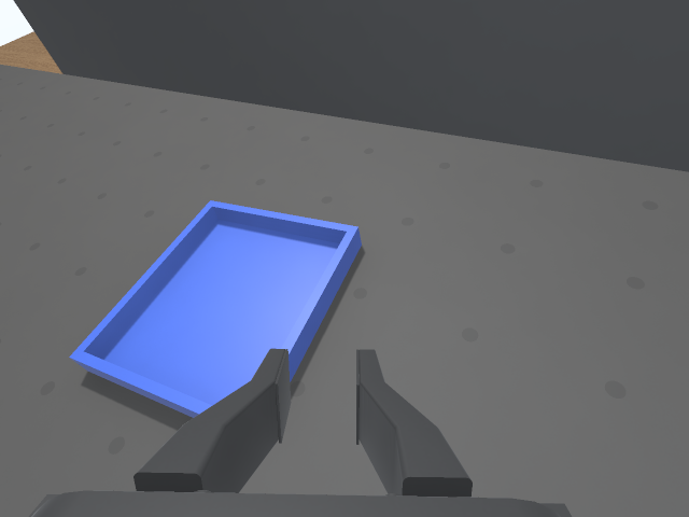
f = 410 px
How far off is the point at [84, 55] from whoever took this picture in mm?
around 1076mm
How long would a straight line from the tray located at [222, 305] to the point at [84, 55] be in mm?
around 1198mm
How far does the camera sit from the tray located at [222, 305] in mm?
around 223mm
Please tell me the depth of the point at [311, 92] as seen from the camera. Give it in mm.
around 762mm
